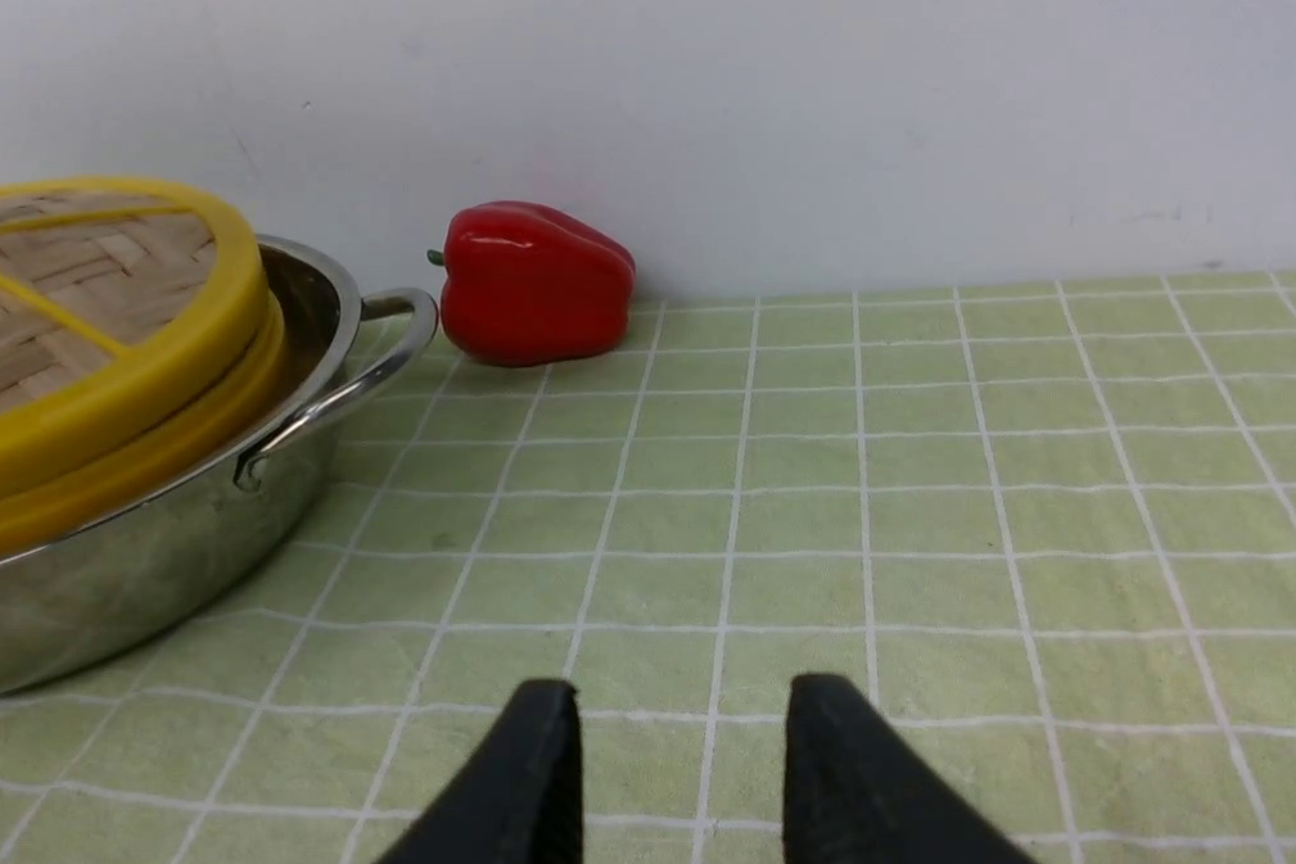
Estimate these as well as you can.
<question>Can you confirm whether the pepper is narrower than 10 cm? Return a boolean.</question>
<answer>true</answer>
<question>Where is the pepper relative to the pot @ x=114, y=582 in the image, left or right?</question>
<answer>right</answer>
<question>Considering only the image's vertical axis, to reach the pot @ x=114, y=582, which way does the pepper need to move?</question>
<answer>down</answer>
